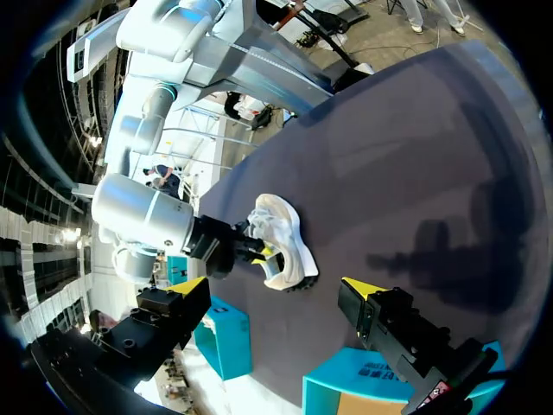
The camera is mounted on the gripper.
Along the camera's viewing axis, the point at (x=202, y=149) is 375.0 centimeters out.
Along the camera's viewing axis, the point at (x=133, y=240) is 25.8 centimeters out.
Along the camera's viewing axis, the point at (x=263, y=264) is 43.3 centimeters out.
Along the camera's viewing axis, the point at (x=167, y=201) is 26.9 centimeters out.
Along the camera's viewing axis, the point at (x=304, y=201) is 47.7 centimeters out.
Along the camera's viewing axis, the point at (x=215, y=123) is 328.3 centimeters out.
